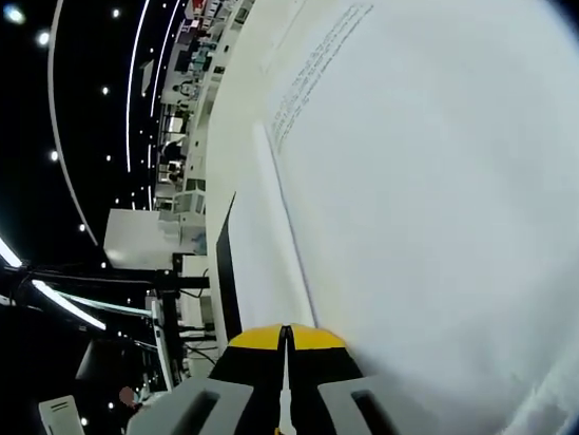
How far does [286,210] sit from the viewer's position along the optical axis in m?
0.166

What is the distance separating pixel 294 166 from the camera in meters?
0.157

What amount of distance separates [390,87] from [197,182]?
120.91 inches

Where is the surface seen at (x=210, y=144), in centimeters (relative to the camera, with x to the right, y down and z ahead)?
(-28.7, -27.2, 75.0)

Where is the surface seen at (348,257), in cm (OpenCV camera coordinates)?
(2.9, 1.9, 10.4)

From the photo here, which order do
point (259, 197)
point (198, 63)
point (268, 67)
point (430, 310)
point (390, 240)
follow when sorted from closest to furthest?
1. point (430, 310)
2. point (390, 240)
3. point (259, 197)
4. point (268, 67)
5. point (198, 63)

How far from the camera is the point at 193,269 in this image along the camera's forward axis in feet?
5.511

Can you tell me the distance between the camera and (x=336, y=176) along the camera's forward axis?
115 mm

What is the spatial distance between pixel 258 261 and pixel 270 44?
322 millimetres

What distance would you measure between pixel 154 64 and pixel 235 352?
691.6 cm

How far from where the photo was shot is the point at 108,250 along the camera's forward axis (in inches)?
129.29

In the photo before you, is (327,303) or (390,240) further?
(327,303)

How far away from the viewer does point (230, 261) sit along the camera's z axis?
0.337m

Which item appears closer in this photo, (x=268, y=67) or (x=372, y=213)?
(x=372, y=213)

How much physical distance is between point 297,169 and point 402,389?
0.144m

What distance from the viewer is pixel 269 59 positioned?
0.269 metres

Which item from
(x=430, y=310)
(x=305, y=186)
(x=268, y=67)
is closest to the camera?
(x=430, y=310)

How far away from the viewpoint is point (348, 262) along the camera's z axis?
0.103m

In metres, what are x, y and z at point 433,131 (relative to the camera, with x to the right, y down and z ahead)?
(0.052, -0.032, 0.064)

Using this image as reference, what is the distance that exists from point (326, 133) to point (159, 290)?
1.625ft

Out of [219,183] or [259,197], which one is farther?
[219,183]

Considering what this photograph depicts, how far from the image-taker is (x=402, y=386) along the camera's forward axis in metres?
0.062

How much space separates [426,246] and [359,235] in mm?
35
